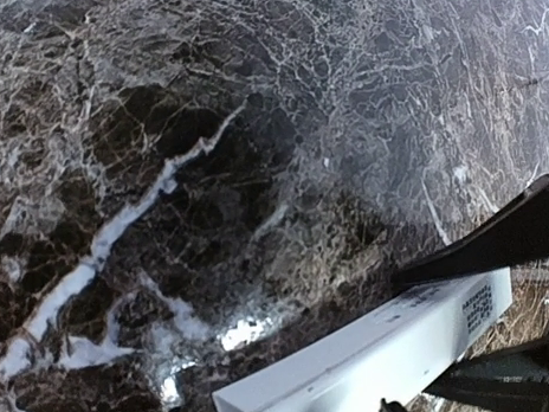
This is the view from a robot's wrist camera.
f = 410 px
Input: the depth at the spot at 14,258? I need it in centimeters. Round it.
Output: About 9 cm
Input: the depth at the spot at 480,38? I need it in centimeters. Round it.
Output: About 25 cm
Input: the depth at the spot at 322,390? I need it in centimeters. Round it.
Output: About 10 cm
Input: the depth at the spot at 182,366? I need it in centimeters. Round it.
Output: About 11 cm
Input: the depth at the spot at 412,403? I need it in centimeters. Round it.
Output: About 16 cm
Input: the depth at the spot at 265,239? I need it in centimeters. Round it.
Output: About 13 cm
